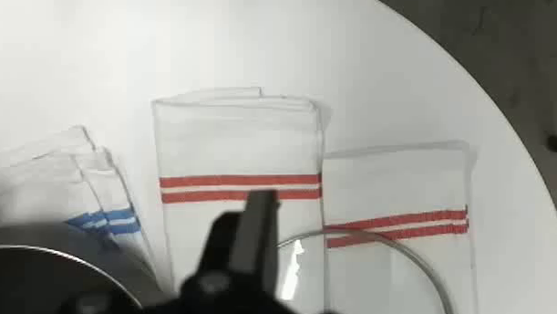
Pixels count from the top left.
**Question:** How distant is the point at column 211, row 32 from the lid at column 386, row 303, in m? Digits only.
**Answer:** 0.314

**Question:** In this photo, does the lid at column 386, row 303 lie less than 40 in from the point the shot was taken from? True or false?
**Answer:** True

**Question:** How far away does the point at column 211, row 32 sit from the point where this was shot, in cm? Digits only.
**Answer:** 63.0

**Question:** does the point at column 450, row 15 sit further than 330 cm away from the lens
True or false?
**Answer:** False

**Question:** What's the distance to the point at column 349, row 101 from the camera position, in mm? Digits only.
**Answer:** 638

